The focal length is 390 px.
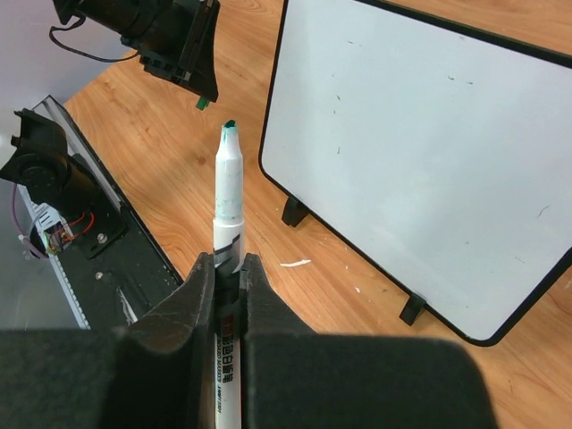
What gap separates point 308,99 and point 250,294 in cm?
30.4

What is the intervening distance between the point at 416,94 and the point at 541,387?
0.253 metres

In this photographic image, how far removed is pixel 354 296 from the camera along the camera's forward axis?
39.3cm

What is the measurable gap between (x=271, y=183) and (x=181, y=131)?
7.19 inches

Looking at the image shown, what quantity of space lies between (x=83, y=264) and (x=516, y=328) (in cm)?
49.0

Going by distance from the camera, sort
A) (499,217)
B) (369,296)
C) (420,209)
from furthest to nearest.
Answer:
(369,296) > (420,209) > (499,217)

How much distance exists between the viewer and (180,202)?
503 millimetres

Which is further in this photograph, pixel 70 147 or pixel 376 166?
pixel 70 147

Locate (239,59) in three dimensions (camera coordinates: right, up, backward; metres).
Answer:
(-0.074, 0.248, -0.606)

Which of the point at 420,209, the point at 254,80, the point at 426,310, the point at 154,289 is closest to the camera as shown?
the point at 420,209

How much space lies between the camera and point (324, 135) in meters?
0.370

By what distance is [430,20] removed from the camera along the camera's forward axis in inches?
10.64

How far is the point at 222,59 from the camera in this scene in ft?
2.023

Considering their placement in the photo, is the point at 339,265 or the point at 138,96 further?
the point at 138,96

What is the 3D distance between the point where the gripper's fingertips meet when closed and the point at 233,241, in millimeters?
30

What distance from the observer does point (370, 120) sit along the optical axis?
1.075 ft

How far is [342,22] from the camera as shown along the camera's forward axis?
1.048ft

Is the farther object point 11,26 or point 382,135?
point 11,26

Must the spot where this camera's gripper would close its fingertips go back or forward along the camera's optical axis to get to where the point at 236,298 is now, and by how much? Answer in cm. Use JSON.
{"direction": "back", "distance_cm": 5.1}

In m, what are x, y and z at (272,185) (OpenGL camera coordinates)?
(-0.018, 0.036, -0.479)

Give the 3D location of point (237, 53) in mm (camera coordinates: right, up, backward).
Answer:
(-80, 262, -615)

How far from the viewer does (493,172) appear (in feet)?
0.900

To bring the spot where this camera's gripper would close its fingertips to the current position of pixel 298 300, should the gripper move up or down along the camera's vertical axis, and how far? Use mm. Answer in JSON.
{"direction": "down", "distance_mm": 71}

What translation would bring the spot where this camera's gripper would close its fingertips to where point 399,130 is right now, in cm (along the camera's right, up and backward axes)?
(10.9, 8.5, -16.1)

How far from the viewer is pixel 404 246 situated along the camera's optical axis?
34.3cm

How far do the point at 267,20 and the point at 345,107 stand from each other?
38.0cm

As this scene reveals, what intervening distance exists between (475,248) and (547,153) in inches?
3.29
